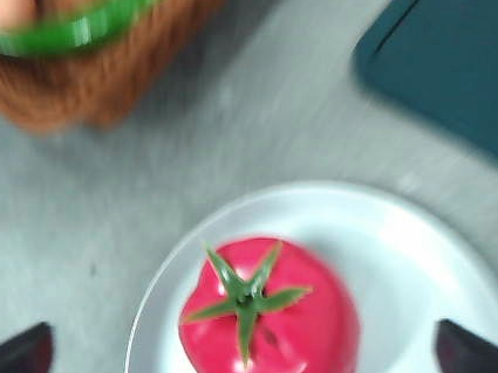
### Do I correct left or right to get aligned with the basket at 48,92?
left

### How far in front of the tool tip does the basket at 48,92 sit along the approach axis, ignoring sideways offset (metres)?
0.245m

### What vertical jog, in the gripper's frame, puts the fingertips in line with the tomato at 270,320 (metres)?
0.046m down

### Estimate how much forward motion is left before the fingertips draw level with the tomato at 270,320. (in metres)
0.078m

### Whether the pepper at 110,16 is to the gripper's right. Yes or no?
no

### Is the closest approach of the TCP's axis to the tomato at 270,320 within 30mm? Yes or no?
no

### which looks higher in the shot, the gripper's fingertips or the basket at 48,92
the basket at 48,92

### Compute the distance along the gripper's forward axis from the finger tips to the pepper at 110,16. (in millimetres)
249mm

